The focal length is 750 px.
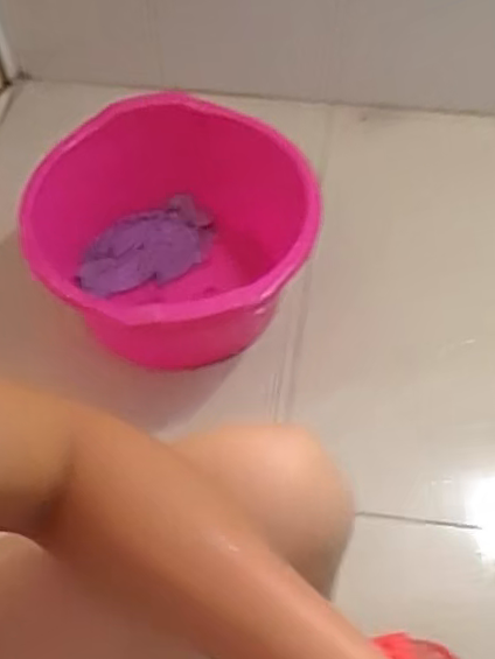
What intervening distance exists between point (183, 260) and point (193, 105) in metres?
0.23

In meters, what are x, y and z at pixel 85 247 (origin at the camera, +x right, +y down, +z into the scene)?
(-0.257, -0.127, 1.219)

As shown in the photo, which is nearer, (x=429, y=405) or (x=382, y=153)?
(x=429, y=405)

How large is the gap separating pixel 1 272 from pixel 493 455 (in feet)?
3.03

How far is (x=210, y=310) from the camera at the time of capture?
0.93 m

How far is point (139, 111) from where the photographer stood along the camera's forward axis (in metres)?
1.12

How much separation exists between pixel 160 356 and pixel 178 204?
0.30m

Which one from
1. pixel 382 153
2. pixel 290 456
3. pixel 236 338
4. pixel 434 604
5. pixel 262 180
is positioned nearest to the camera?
pixel 290 456

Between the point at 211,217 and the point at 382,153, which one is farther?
the point at 382,153

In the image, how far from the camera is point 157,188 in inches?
47.78

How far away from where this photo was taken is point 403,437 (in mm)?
1280

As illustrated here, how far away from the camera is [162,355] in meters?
1.04

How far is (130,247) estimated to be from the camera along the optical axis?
3.983 ft

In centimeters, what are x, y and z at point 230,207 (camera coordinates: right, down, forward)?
(-2.7, -19.2, 122.7)

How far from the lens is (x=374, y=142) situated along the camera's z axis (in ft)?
4.91

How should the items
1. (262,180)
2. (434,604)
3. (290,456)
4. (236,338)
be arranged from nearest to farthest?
(290,456) → (434,604) → (236,338) → (262,180)

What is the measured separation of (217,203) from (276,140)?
0.15m

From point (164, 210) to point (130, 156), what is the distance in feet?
0.36

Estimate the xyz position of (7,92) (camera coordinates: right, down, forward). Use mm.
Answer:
(-488, -476, 1597)

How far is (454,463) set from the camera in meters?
1.25

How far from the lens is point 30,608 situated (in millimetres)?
434

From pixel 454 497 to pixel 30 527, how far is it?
0.98m

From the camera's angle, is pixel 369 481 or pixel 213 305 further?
pixel 369 481
